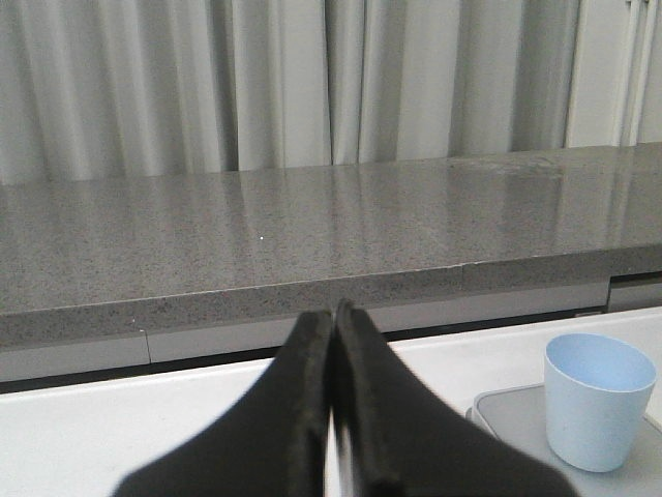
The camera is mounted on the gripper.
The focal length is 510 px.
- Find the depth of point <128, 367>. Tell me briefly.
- Point <128, 367> is at a depth of 0.577 m.
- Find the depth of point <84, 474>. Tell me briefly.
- Point <84, 474> is at a depth of 0.441 m.
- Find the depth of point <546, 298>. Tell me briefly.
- Point <546, 298> is at a depth of 0.661 m.
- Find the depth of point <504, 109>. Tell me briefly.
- Point <504, 109> is at a depth of 1.237 m.
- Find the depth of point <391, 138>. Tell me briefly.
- Point <391, 138> is at a depth of 1.236 m.
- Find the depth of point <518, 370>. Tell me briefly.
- Point <518, 370> is at a depth of 0.565 m.
